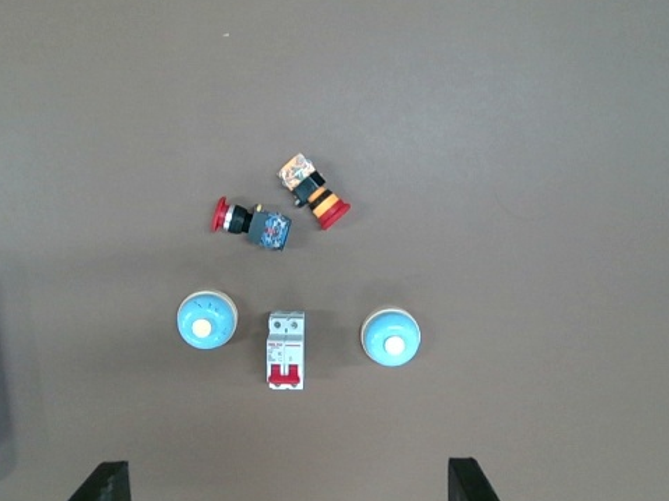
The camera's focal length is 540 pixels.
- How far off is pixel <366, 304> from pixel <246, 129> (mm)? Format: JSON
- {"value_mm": 226}
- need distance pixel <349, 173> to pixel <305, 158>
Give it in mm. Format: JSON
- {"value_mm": 49}
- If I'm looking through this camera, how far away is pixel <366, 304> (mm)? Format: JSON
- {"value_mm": 590}
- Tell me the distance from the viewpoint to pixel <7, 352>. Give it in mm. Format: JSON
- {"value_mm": 589}
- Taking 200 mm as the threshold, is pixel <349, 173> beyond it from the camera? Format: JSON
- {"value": true}
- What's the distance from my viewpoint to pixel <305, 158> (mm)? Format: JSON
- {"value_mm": 566}
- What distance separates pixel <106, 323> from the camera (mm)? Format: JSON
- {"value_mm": 587}
